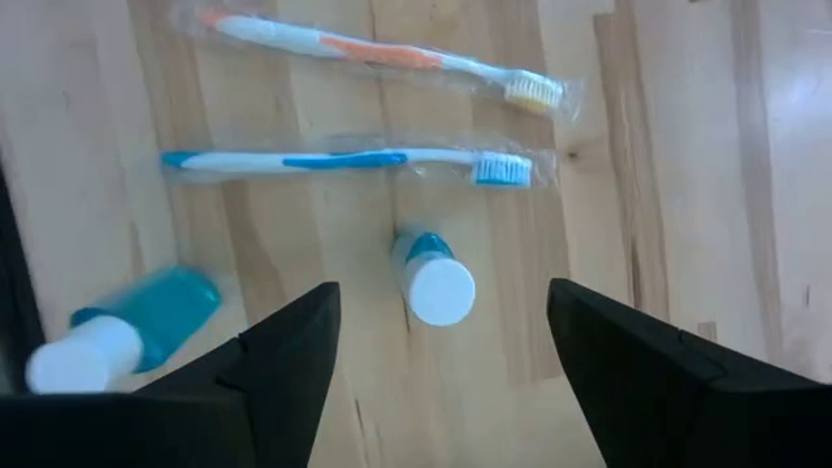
If a detector's box slid from the white cap at 440,286 onto the small blue bottle at 134,326 by mistake, did it slide right or left? Answer: left
Suppose the small blue bottle at 134,326 gets flicked horizontally so it leaves the picture as soon as possible. Does it go left or right? Answer: left
